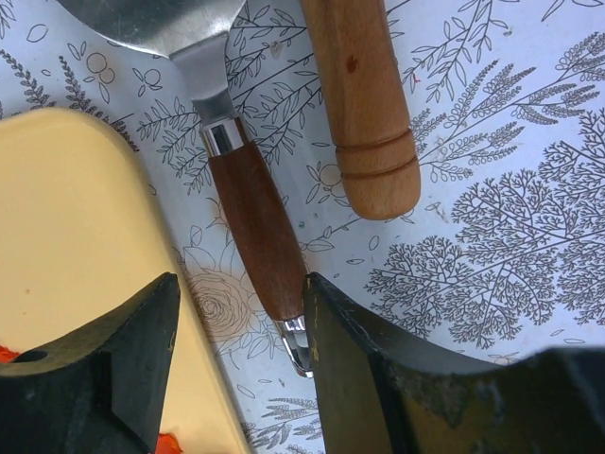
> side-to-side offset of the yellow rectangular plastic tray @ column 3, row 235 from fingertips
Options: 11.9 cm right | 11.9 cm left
11.9 cm left
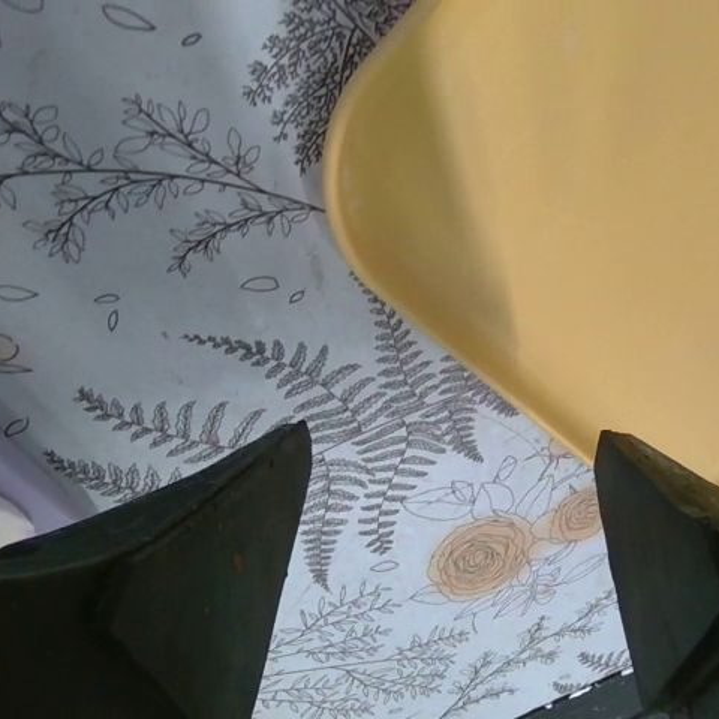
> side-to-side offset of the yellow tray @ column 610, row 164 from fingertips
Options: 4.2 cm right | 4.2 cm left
4.2 cm right
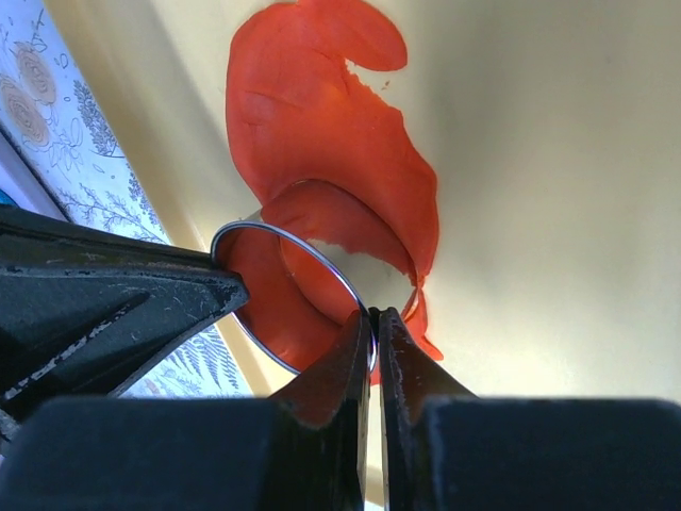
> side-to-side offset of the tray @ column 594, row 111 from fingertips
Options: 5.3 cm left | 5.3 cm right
5.3 cm right
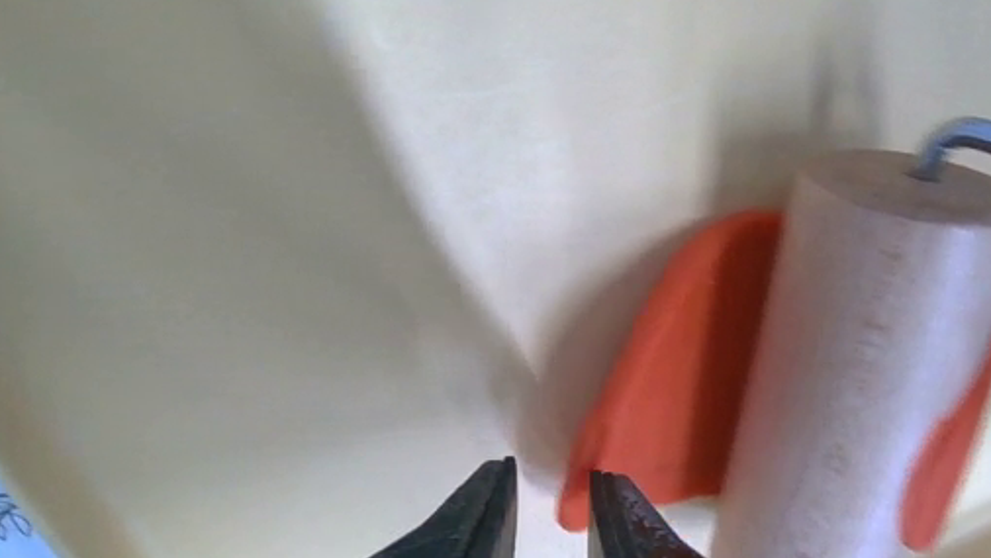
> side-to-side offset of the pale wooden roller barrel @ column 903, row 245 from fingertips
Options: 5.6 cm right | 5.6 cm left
5.6 cm right
